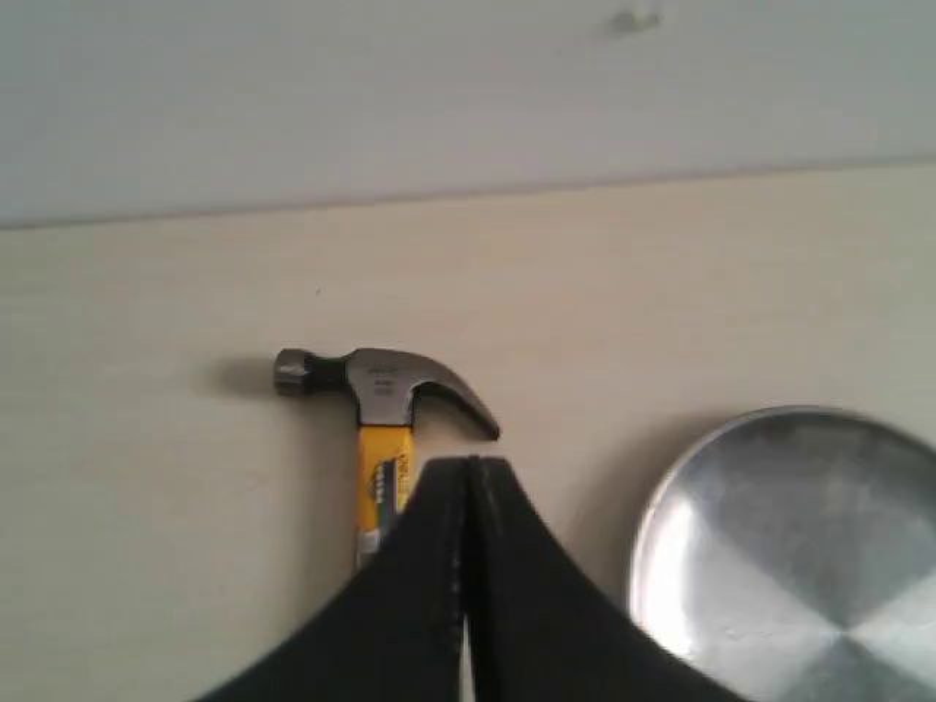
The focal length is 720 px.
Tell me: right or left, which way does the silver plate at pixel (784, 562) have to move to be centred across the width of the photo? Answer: left
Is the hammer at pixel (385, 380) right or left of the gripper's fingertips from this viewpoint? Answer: left
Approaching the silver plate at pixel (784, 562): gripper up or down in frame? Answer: down
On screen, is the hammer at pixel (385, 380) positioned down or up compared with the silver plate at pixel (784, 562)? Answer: up
